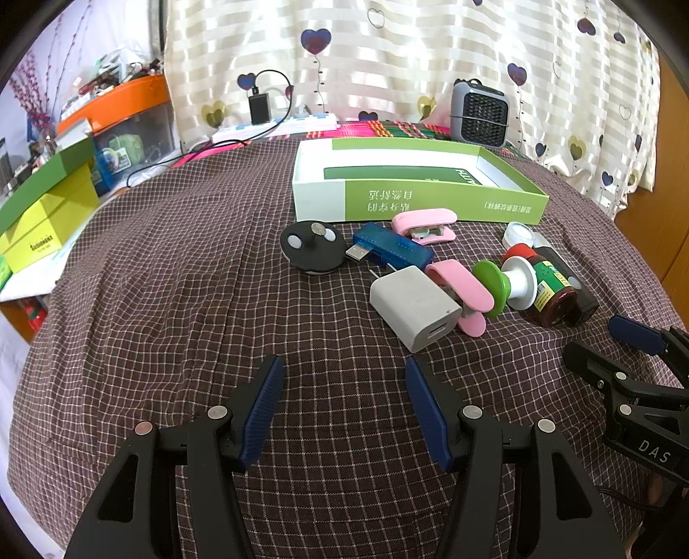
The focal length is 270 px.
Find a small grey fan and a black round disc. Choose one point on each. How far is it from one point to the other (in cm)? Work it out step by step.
Small grey fan: pixel (480, 113), depth ≈ 34.7 cm
Black round disc: pixel (312, 247), depth ≈ 16.4 cm
Offset in the image plane ≈ 39.2 cm
Depth offset = 34.7 - 16.4 = 18.3 cm
Straight-line distance = √(offset in the image plane² + depth offset²) = √(39.2² + 18.3²) = 43.3 cm
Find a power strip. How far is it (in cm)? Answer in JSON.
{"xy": [301, 125], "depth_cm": 43.8}
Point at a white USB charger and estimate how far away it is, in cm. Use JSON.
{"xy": [414, 313], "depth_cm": 12.2}
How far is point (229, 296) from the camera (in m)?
0.153
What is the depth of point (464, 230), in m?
0.201
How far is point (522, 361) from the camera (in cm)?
11.7
